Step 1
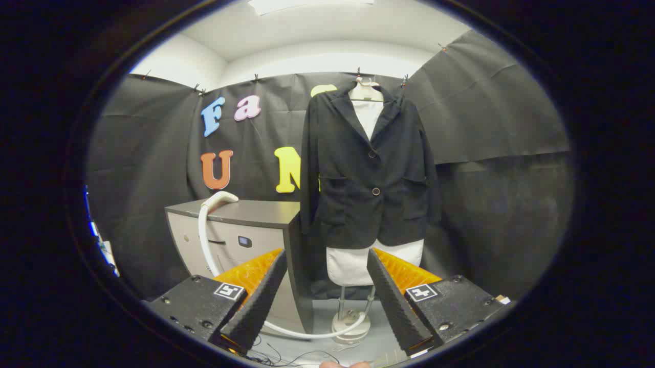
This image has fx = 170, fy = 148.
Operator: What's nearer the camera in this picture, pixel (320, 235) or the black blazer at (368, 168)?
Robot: the black blazer at (368, 168)
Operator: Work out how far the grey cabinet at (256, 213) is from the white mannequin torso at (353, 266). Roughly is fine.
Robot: 37cm
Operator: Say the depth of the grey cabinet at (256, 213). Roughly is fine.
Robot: 48cm
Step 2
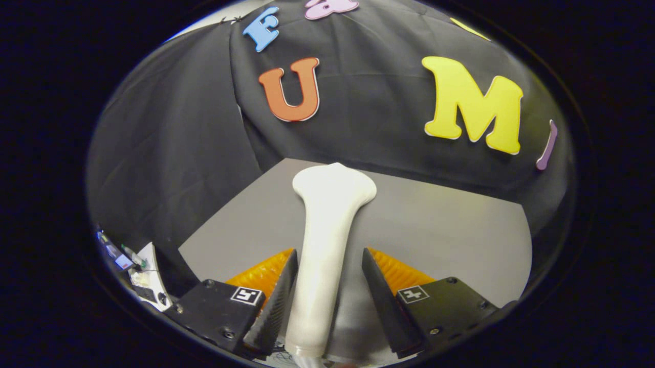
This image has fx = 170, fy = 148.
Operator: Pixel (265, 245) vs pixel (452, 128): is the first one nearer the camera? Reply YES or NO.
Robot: YES
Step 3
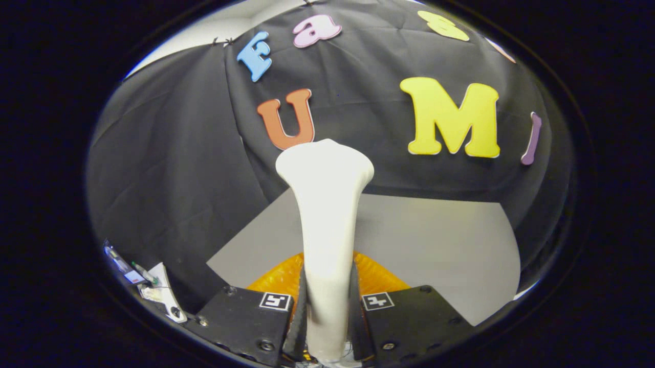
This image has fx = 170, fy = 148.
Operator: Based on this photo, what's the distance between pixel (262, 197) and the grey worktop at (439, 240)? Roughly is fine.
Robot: 94cm
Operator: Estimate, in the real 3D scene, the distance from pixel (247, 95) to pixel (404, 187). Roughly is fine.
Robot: 91cm
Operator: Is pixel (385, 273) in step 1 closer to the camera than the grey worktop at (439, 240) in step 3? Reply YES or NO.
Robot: YES
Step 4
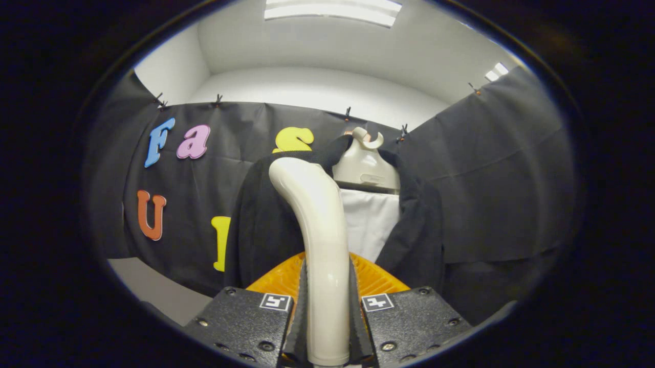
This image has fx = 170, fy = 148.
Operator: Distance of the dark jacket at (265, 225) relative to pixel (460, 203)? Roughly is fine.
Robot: 62cm
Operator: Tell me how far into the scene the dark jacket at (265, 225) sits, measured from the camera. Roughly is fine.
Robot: 21cm
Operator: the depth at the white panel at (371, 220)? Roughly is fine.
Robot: 25cm
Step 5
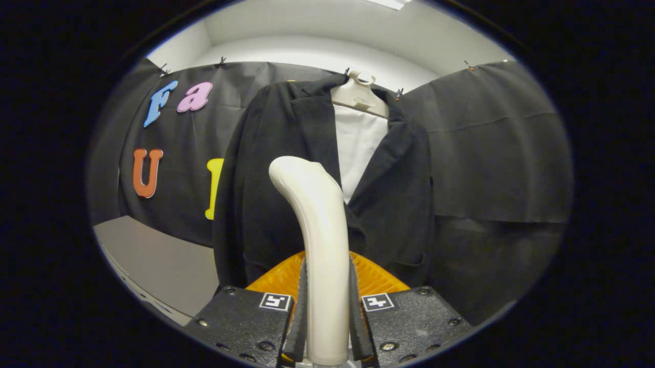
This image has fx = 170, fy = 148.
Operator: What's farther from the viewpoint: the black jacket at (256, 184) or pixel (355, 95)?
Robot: pixel (355, 95)
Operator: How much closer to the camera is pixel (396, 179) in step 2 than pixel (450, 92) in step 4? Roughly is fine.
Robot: 124cm
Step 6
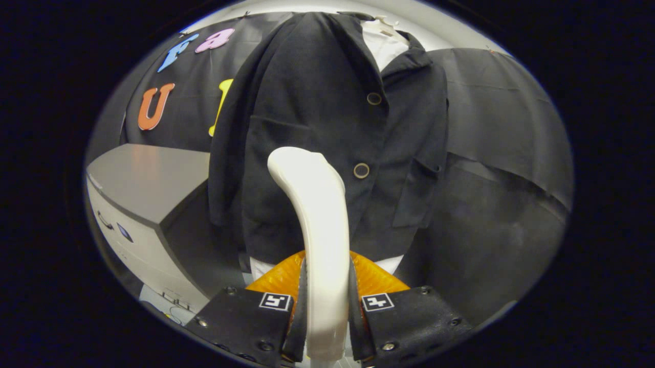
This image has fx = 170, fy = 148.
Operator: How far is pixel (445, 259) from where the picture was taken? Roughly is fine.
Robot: 41cm
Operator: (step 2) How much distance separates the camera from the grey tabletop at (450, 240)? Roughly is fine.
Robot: 17cm
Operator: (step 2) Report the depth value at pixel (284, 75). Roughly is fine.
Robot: 48cm
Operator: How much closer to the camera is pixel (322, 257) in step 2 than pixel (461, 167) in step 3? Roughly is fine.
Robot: 33cm
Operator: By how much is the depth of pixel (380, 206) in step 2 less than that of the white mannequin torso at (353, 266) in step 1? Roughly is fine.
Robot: 25cm
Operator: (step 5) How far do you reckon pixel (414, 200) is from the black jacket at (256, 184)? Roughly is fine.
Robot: 26cm
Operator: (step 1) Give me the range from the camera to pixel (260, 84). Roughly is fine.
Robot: 95cm
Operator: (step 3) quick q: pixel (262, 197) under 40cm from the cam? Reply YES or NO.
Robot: NO
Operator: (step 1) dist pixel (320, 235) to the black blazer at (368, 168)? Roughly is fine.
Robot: 33cm
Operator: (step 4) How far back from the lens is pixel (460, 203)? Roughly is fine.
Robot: 47cm
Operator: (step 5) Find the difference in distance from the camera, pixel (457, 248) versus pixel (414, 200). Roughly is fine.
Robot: 13cm
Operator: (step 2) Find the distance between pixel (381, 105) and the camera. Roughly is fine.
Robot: 44cm
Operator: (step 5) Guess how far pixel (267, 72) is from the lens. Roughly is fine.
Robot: 64cm
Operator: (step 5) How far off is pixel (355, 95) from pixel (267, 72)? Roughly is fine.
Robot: 75cm
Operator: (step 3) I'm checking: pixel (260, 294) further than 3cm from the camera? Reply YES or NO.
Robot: YES
